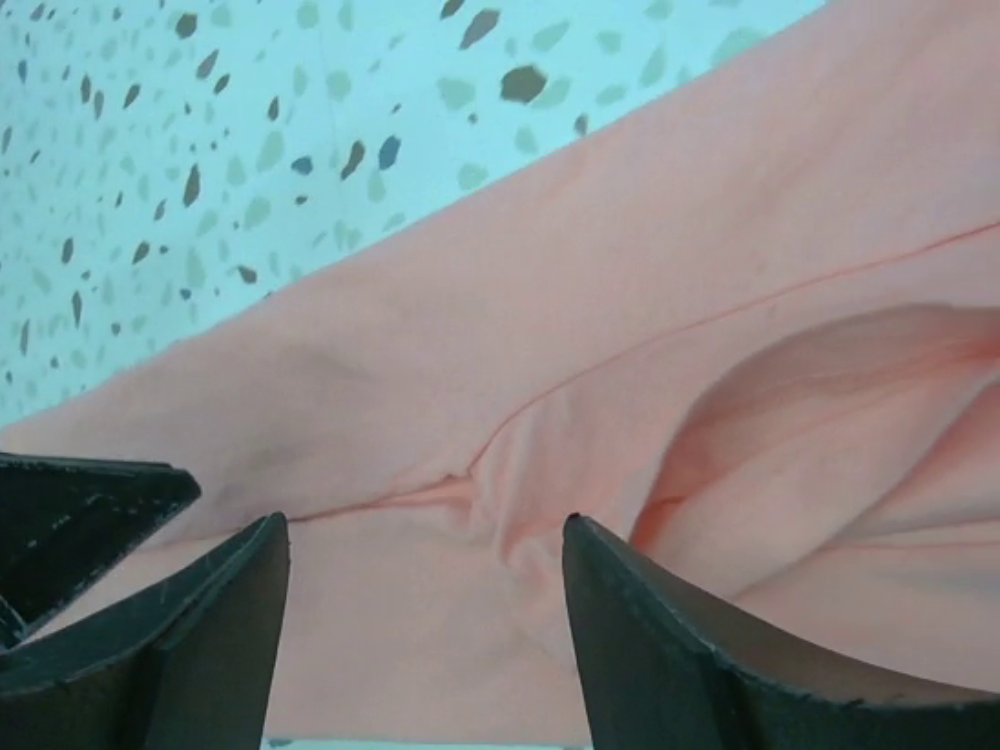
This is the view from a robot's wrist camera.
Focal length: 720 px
Seen from the camera, the pink cloth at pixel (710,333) lies at a depth of 0.248 m.
Measured left/right from the fingertips, the pink cloth sits 0.098 m to the right.
